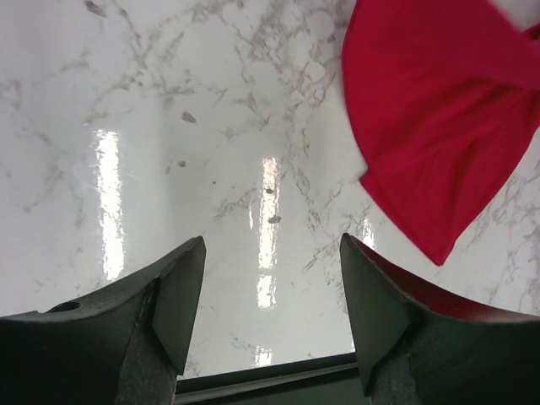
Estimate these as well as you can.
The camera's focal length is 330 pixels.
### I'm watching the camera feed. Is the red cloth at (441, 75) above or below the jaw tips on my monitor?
above

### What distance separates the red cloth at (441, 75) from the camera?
~11.2 inches

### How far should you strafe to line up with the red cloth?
right: 5.8 inches

